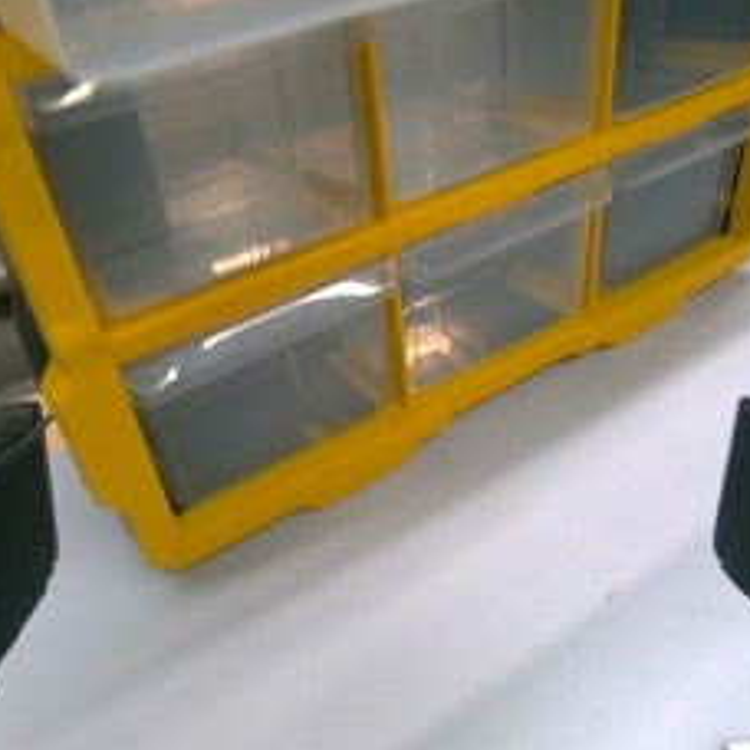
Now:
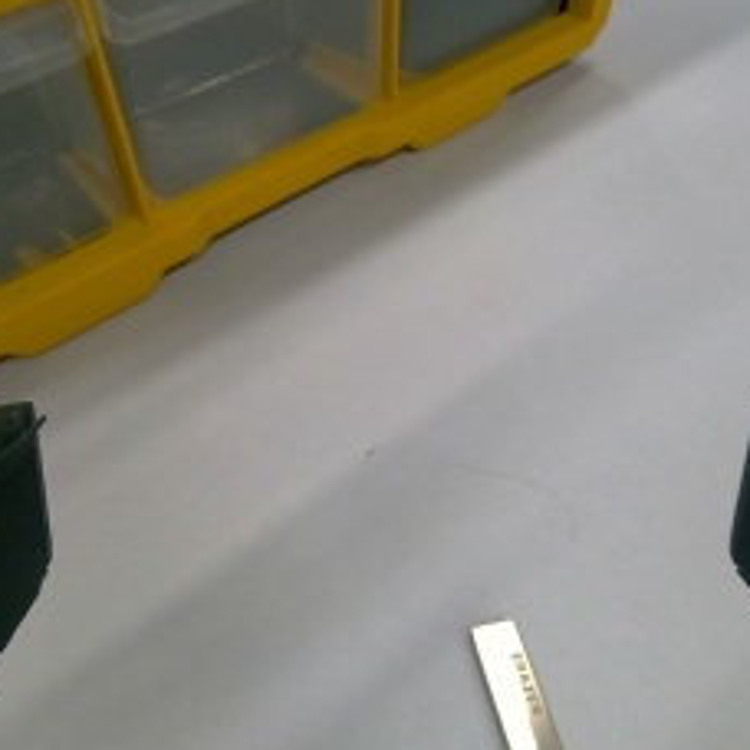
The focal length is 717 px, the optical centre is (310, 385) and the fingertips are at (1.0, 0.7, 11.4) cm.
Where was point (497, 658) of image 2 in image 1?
out of view
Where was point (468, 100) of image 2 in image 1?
[651, 306]
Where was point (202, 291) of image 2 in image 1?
[446, 459]
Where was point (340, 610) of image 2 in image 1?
[604, 724]
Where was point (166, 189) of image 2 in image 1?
[420, 381]
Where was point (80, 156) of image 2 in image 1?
[351, 358]
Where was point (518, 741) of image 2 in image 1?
out of view
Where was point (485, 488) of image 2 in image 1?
[718, 629]
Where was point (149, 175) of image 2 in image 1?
[409, 372]
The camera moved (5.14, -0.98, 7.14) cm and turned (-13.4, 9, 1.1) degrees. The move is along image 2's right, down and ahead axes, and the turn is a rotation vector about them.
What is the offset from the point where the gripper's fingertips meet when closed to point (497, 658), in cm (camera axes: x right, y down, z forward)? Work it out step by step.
In image 1: out of view, so can't triangulate
Depth by eye ~ 18.2 cm
Right of the camera = (x - centre x) * depth / focal length = (497 - 310) * 18.2 / 717 = 4.7 cm
Down from the camera = (y - centre y) * depth / focal length = (658 - 385) * 18.2 / 717 = 6.9 cm
From the fingertips = (right, down, depth) - fingertips = (4.7, 6.9, 18.2) - (1.0, 0.7, 11.4) = (3.7, 6.2, 6.8) cm
Would the fingertips close on that exact spot? no
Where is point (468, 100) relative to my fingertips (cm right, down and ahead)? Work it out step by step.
In image 1: (651, 306)
Lens distortion: small
Without the rotation = (651, 306) rotated by (13.4, -9, -1.1) degrees = (532, 133)
Shift in x = 532 - 468 = 64 px
Pixels from centre = 532 - 310 = 222 px
Depth = (focal length * move right - pixels from centre * move ahead) / shift = (717 * 5.14 - 222 * 7.14) / 64 = (3685.38 - 1585.08) / 64 = 2100.3 / 64 = 32.8 cm
Right of the camera = (x - centre x) * depth / focal length = (468 - 310) * 32.8 / 717 = 7.2 cm
Down from the camera = (y - centre y) * depth / focal length = (100 - 385) * 32.8 / 717 = -13.0 cm
From the fingertips = (right, down, depth) - fingertips = (7.2, -13.0, 32.8) - (1.0, 0.7, 11.4) = (6.2, -13.7, 21.4) cm
Would the fingertips close on that exact spot? no
